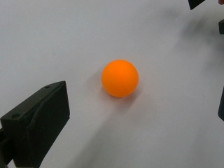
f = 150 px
Need depth of the orange ball located at (119, 77) from the camera. In millimetres, please. Answer in a sentence.
The camera sees the orange ball located at (119, 77) at a depth of 150 mm.
open gripper how much for the orange ball located at (119, 77)? In millimetres, please. Answer in a sentence.
The span of the orange ball located at (119, 77) from edge to edge is 38 mm.
